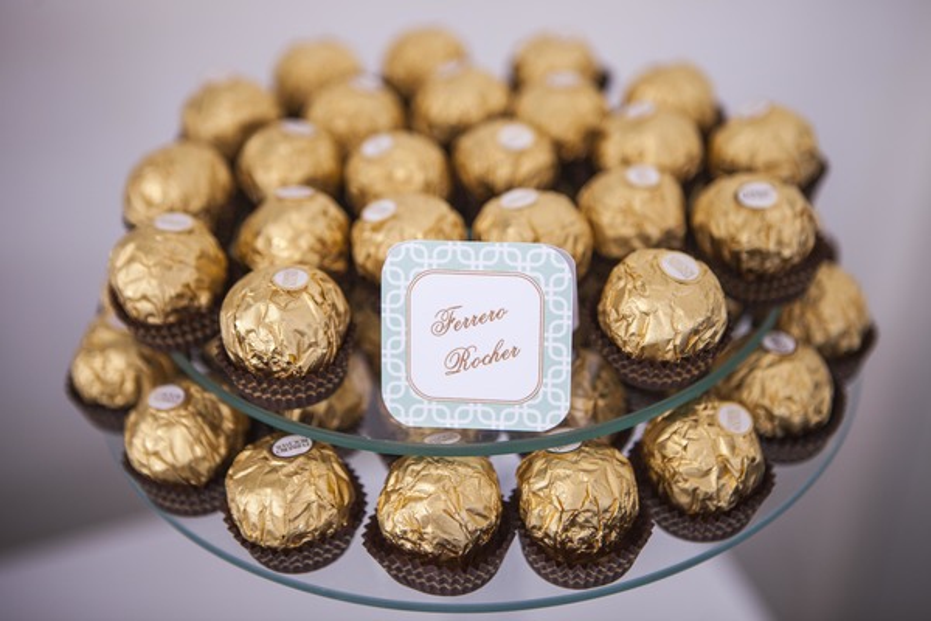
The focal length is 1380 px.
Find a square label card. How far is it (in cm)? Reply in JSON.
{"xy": [477, 334], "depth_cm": 32.0}
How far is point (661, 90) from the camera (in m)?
0.45
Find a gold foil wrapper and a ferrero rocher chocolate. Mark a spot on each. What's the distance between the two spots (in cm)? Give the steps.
Gold foil wrapper: pixel (289, 494), depth ≈ 33.9 cm
Ferrero rocher chocolate: pixel (663, 306), depth ≈ 33.6 cm
Offset across the image ≈ 10.3 cm
Depth offset = 33.9 - 33.6 = 0.3 cm
Distance = sqrt(offset across the image^2 + depth offset^2) = sqrt(10.3^2 + 0.3^2) = 10.3 cm
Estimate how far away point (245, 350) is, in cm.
33.8
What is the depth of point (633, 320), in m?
0.34
